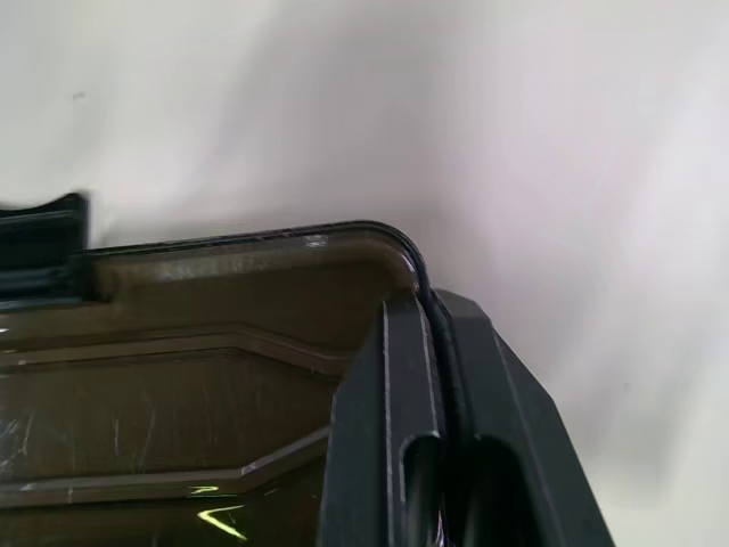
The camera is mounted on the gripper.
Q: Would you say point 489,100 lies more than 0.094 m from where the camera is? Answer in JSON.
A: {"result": true}
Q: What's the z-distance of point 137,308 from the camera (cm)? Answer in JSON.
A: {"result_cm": 11.0}
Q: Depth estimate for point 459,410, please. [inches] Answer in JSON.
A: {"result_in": 2.4}
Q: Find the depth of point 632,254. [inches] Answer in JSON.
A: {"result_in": 4.2}
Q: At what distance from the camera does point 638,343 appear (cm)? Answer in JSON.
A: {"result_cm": 10.3}
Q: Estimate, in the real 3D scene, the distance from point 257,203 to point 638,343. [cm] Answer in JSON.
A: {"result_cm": 9.9}
